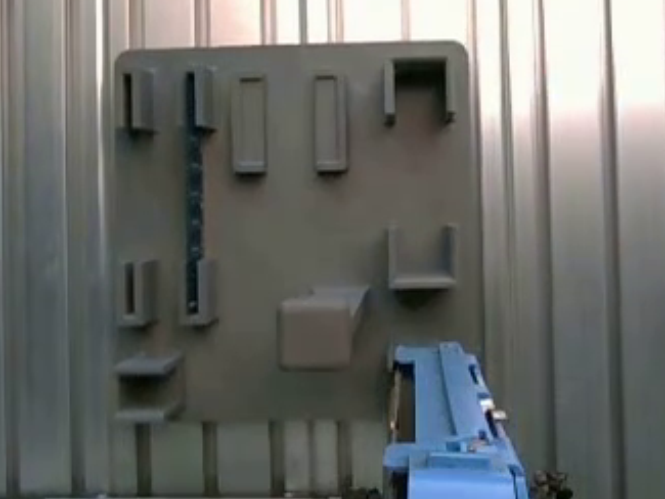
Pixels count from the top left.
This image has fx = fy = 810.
How far does the grey slot holder at <232, 340> lie from the point of view of this shot?
46.7 centimetres

More than 13 centimetres wide: is that true of the grey slot holder at <232, 340>? Answer yes or no.
yes

